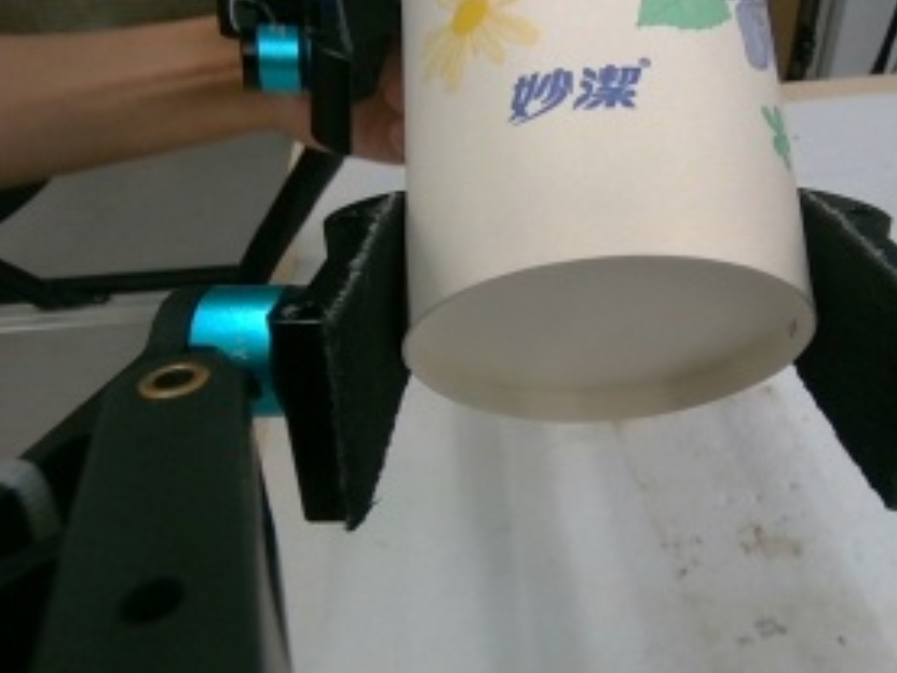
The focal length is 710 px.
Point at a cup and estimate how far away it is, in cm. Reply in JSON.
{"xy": [607, 247], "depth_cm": 7.7}
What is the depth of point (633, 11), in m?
0.09
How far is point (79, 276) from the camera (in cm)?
130.5
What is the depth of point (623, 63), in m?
0.08
